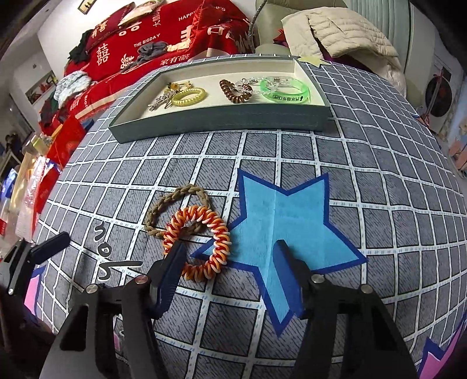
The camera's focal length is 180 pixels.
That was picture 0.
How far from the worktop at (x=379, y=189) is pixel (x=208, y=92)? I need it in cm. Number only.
27.4
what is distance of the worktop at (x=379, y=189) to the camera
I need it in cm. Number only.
13.1
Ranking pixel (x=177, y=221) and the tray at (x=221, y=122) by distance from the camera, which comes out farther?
tray at (x=221, y=122)
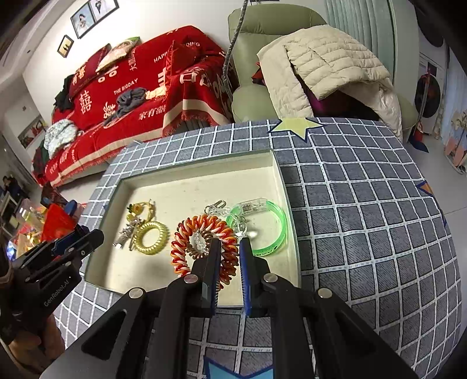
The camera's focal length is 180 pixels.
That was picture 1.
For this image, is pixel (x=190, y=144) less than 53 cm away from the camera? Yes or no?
Yes
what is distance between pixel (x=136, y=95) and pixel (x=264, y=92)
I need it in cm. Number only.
106.2
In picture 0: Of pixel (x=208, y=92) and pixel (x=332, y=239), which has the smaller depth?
pixel (x=332, y=239)
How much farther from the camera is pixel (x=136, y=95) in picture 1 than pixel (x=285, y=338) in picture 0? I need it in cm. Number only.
100.0
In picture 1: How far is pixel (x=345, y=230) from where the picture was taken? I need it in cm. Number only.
18.9
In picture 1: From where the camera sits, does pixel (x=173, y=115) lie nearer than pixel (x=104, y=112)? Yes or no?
Yes
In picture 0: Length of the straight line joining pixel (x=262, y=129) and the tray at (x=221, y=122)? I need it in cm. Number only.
4.7
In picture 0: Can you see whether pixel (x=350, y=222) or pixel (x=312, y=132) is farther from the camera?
pixel (x=312, y=132)
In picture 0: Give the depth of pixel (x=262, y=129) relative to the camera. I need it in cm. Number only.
19.2
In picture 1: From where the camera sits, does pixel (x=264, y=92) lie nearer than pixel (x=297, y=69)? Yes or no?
No
